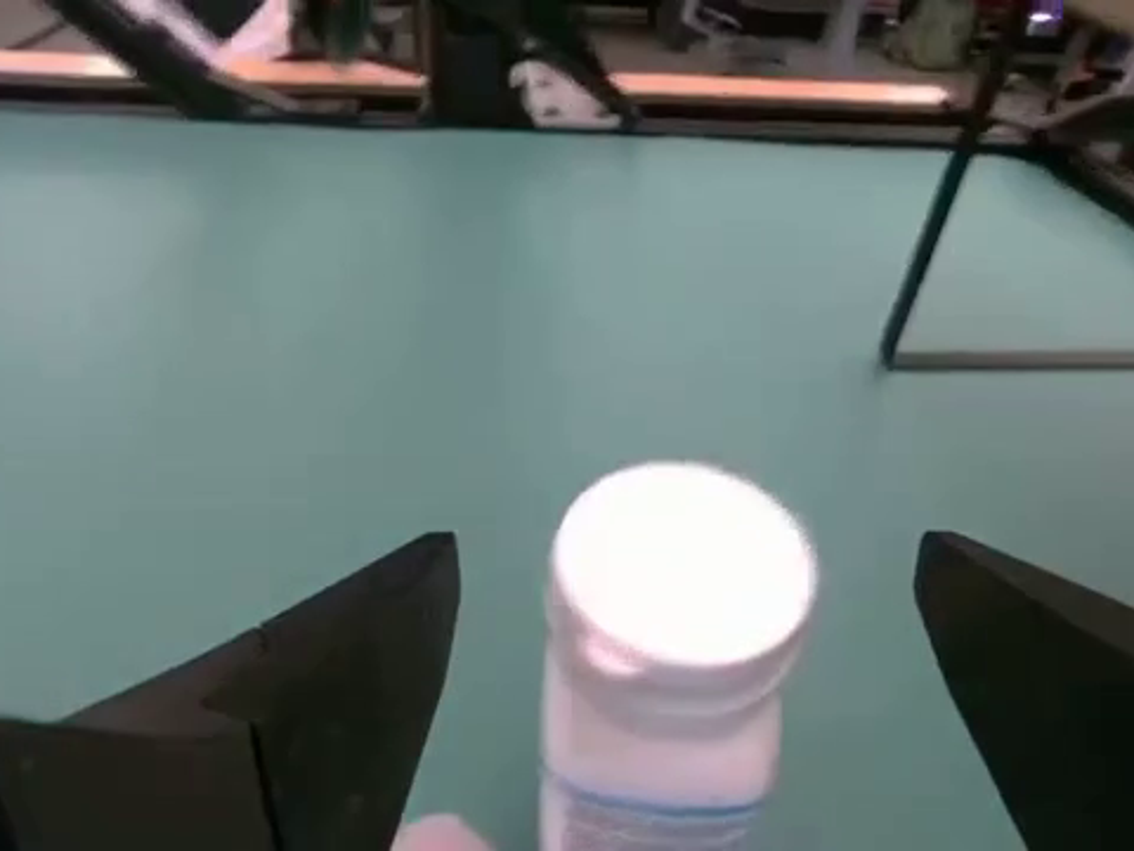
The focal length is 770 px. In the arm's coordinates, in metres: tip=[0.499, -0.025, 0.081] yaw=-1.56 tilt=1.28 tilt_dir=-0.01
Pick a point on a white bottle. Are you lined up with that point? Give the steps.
White bottle: at (672, 639)
Going straight down, the gripper lands at: (685, 565)
Error right in the image ≈ -0.002 m
Error up in the image ≈ -0.010 m
Image right, in the arm's axes = (cos(yaw), sin(yaw)) = (cos(-1.56), sin(-1.56)) = (0.011, -1.000)
Image up, in the arm's axes = (-sin(yaw), cos(yaw)) = (1.000, 0.011)
Move = error right · image right + error up · image up = -0.002 · (0.011, -1.000) + (-0.010) · (1.000, 0.011) = (-0.010, 0.002) m
Goal = tip + move = (0.499, -0.025) + (-0.010, 0.002) = (0.489, -0.023) m
Length of the move = √((-0.010)² + 0.002²) = 0.010 m
Lined up (within 0.02 m)? 0.010 < 0.02, so yes
